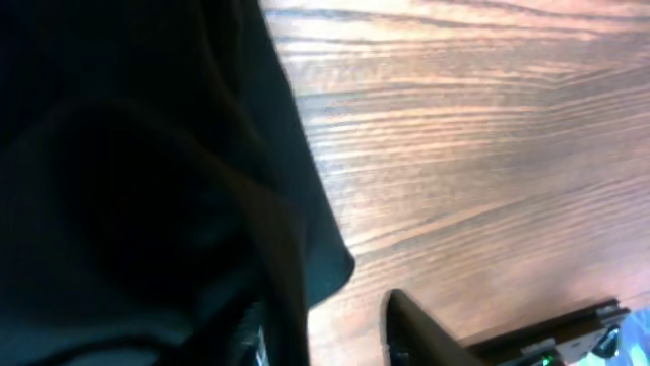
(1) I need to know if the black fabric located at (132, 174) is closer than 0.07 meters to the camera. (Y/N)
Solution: N
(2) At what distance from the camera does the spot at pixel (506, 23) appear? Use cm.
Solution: 16.0 centimeters
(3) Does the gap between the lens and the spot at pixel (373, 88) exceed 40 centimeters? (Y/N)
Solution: N
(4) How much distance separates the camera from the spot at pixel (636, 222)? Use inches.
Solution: 12.5 inches
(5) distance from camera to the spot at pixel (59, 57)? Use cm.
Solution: 11.4 centimeters
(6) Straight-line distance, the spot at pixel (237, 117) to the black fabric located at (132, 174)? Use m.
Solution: 0.051 meters
